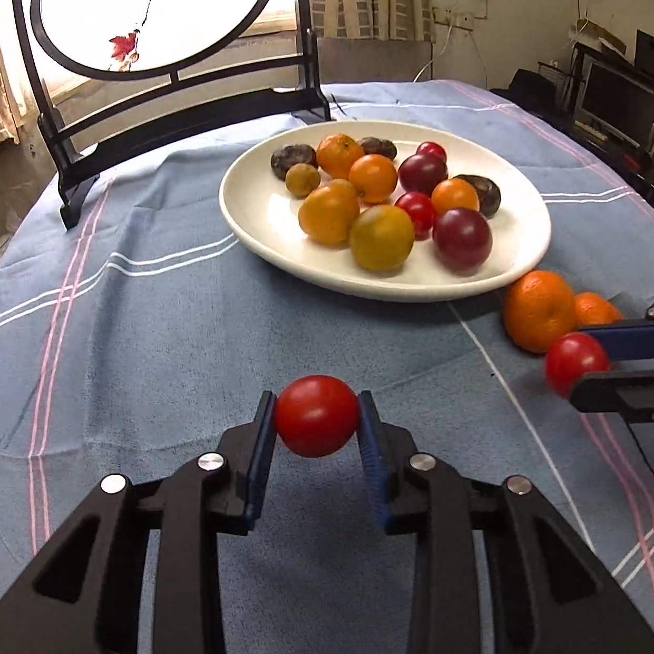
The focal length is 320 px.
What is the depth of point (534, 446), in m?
0.125
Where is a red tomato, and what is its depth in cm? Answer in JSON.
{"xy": [316, 415], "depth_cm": 10.2}
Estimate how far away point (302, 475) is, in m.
0.129
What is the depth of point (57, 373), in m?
0.165
